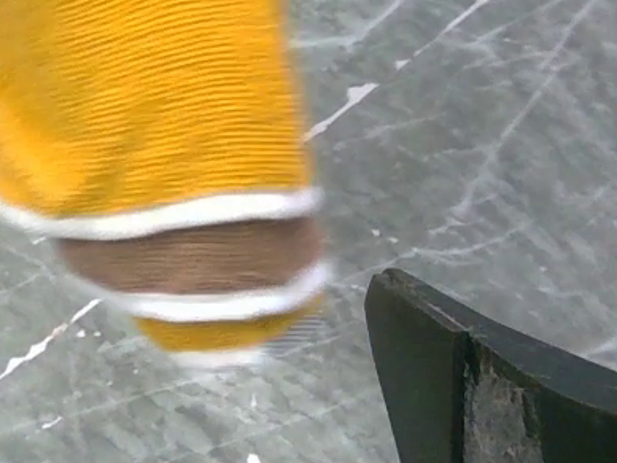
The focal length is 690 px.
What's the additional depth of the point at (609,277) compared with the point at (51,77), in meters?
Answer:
Around 0.303 m.
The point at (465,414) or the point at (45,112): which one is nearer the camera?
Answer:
The point at (465,414).
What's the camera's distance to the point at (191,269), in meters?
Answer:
Around 0.139 m.
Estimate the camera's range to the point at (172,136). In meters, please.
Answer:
Around 0.130 m.
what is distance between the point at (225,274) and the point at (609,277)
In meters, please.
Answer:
Around 0.347 m.
